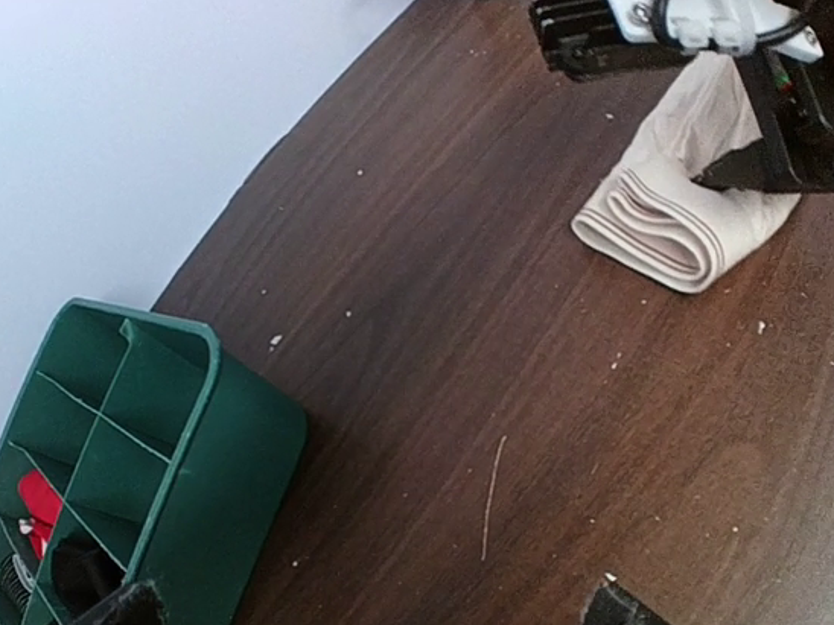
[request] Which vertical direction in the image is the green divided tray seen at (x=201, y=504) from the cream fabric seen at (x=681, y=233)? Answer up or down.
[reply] Down.
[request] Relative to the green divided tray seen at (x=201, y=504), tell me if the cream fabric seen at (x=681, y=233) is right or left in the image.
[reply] Right.
